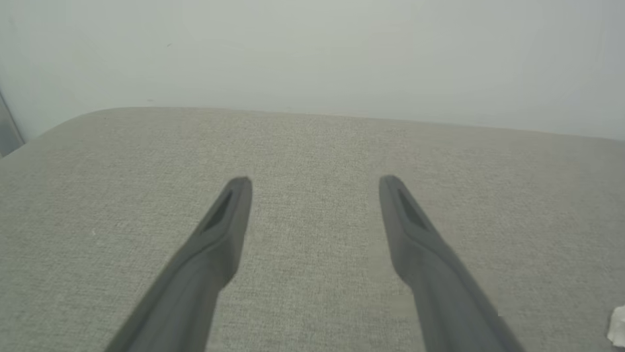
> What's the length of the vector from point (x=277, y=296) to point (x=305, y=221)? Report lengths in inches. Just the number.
2.7
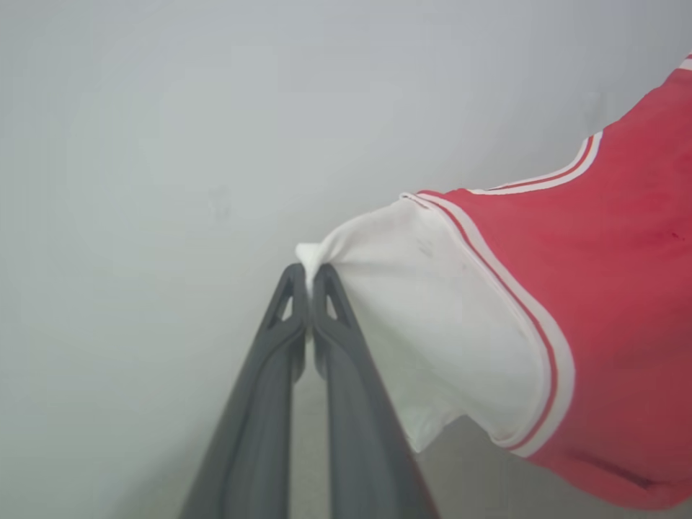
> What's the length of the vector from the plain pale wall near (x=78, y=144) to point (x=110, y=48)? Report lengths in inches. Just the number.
4.5
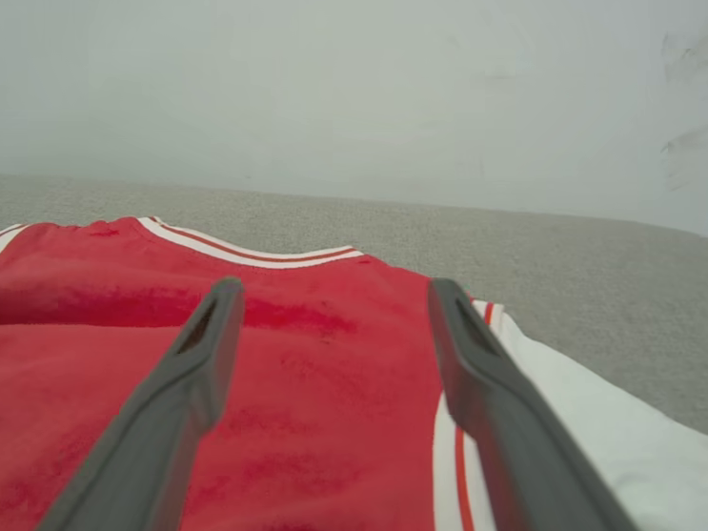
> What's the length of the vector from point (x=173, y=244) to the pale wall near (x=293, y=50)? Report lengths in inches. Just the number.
11.2
